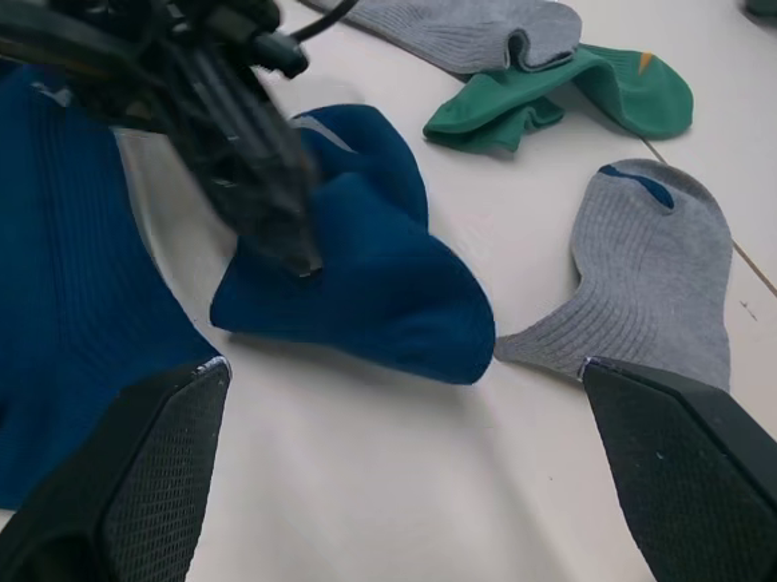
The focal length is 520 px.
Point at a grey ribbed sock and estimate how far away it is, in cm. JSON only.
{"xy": [464, 36], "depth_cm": 30.6}
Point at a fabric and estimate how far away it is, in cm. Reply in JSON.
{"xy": [393, 300], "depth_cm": 16.7}
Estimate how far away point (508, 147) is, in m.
0.270
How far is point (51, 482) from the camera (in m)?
0.061
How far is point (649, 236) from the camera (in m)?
0.252
